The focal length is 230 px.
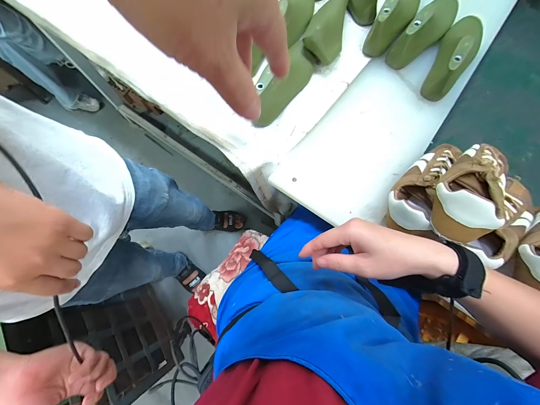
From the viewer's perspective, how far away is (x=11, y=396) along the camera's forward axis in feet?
0.945

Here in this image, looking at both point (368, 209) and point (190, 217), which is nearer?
point (368, 209)

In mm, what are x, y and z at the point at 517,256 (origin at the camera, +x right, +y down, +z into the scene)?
(389, 85, 356)

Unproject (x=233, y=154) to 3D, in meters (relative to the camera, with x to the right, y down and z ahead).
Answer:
(-0.089, -0.118, 0.553)

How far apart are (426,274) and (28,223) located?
384mm

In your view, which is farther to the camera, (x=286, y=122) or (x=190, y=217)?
(x=190, y=217)

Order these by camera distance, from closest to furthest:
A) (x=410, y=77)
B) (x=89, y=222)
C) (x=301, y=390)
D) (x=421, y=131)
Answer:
(x=301, y=390) → (x=89, y=222) → (x=421, y=131) → (x=410, y=77)

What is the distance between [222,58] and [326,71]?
1.906 feet

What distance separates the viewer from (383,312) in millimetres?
380

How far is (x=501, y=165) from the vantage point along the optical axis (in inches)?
15.24

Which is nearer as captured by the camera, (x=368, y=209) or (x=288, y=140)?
(x=368, y=209)

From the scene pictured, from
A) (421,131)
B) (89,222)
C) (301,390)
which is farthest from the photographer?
(421,131)

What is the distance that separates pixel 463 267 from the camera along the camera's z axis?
0.215 m

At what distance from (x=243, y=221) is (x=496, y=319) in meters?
1.037

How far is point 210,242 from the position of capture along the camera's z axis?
120.9cm

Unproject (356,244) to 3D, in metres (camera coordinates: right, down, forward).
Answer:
(0.092, 0.044, 0.240)

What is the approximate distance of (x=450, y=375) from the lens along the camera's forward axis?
0.171 metres

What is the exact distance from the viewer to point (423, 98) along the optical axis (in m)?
0.534

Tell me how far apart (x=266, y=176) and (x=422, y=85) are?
0.427 m

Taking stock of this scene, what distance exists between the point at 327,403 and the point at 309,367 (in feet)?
0.076

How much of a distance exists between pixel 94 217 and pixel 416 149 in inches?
25.89

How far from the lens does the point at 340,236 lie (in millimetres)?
247

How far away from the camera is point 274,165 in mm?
503
